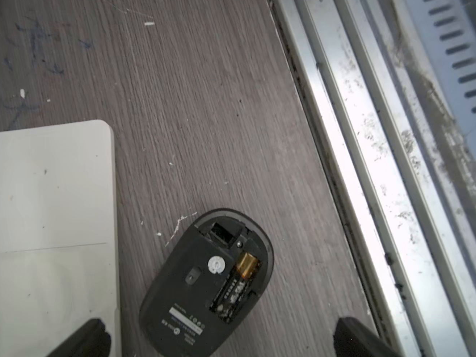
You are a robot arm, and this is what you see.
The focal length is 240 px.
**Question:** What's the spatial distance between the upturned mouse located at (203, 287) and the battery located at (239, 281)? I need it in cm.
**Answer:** 2.2 cm or so.

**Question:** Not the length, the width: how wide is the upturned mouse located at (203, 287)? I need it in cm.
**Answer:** It's about 5.9 cm across.

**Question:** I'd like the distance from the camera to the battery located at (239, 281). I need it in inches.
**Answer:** Around 5.8 in.

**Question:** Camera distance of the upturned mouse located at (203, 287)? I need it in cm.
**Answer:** 14.6 cm.

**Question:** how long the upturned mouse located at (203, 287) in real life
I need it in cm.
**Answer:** I'd guess 9.5 cm.

